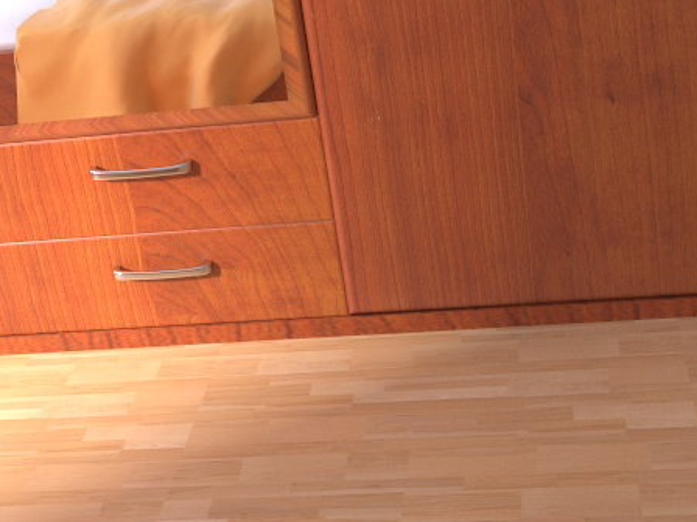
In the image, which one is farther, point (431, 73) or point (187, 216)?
point (187, 216)

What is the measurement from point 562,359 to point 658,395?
19 centimetres

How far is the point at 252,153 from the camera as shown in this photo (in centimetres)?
236

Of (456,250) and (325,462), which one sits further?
(456,250)

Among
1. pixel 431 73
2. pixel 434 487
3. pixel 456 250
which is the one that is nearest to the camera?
pixel 434 487

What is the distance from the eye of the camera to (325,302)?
8.14ft

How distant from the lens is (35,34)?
229 centimetres

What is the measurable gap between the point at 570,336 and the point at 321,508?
0.60 meters

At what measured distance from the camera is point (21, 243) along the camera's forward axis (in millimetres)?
2497

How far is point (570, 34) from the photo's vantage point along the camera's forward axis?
2195 mm

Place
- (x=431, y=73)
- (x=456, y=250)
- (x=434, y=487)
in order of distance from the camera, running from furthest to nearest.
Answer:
(x=456, y=250) > (x=431, y=73) > (x=434, y=487)

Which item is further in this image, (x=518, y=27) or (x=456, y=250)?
(x=456, y=250)

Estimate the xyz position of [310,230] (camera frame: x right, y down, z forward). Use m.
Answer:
(-0.07, -0.05, 2.42)

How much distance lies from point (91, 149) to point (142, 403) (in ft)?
1.48

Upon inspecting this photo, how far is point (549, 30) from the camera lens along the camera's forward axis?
2.19 metres

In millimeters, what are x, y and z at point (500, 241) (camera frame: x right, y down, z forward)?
(260, -34, 2381)

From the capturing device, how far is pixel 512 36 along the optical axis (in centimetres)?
221

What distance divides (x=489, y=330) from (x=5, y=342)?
0.91 metres

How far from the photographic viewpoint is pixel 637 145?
227cm

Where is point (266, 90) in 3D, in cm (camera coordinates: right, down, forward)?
(-14, -28, 229)

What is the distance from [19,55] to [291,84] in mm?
465

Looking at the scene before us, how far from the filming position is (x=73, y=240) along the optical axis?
2481 mm

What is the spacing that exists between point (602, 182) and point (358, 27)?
0.48 m
